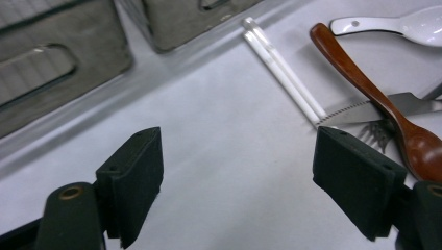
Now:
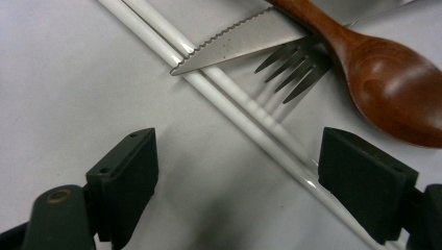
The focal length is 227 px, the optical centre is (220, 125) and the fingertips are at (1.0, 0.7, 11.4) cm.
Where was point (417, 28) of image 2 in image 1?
[436, 125]
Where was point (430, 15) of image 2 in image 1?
out of view
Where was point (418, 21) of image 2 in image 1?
[437, 122]
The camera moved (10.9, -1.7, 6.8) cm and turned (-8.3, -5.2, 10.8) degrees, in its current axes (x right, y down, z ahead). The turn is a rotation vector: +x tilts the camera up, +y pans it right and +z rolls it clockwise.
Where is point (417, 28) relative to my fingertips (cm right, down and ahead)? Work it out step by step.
Match in image 1: (436, 125)
Lens distortion: small
Corrected for the turn = (436, 125) rotated by (8.3, 5.2, -10.8) degrees = (478, 42)
Disparity in x = 478 − 417 = 61 px
Pixels from centre = 478 − 220 = 258 px
Depth = (focal length × move right − pixels from centre × move ahead) / disparity = (227 × 10.9 − 258 × 6.8) / 61 = (2474.3 − 1754.4) / 61 = 719.9 / 61 = 11.8 cm
Right of the camera = (x − centre x) × depth / focal length = (417 − 220) × 11.8 / 227 = 10.2 cm
Down from the camera = (y − centre y) × depth / focal length = (28 − 125) × 11.8 / 227 = -5.0 cm
From the fingertips = (right, down, depth) − fingertips = (10.2, -5.0, 11.8) − (1.0, 0.7, 11.4) = (9.2, -5.7, 0.4) cm
Between the fingers? no
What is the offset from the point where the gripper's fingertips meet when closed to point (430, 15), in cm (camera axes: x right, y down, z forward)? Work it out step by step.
Match in image 1: out of view, so can't triangulate
Estimated depth ≈ 12.0 cm
Right of the camera = (x − centre x) × depth / focal length = (430 − 220) × 12.0 / 227 = 11.1 cm
Down from the camera = (y − centre y) × depth / focal length = (15 − 125) × 12.0 / 227 = -5.8 cm
From the fingertips = (right, down, depth) − fingertips = (11.1, -5.8, 12.0) − (1.0, 0.7, 11.4) = (10.1, -6.5, 0.6) cm
Between the fingers? no
